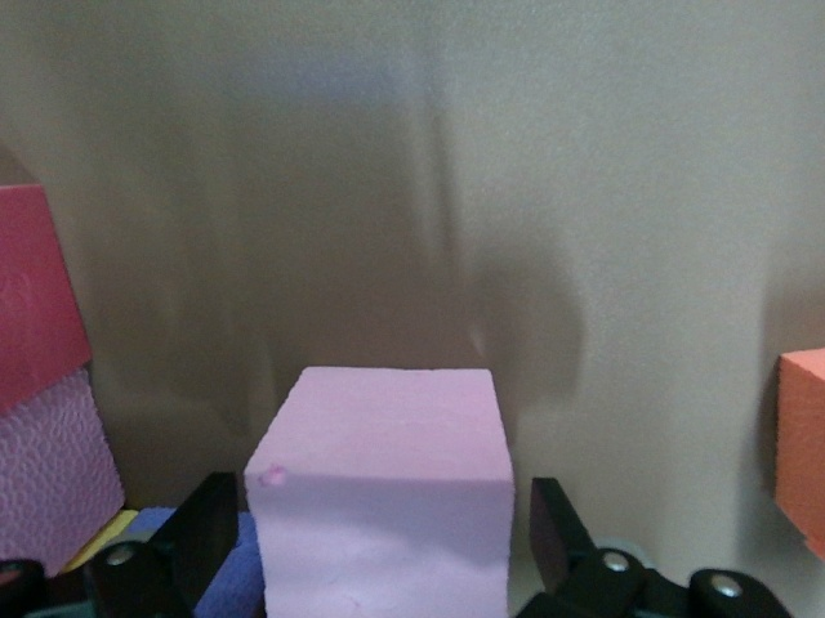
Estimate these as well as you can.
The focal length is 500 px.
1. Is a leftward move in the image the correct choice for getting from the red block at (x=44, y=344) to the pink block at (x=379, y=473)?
no
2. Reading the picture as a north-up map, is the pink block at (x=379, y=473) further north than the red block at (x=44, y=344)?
no
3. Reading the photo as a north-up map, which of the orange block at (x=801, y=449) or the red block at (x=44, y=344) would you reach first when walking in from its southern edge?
the orange block
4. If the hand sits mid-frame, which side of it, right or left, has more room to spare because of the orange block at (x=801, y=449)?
left
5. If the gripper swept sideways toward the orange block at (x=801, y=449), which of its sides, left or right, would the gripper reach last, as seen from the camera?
right
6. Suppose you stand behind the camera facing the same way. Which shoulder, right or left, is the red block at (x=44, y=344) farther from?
right
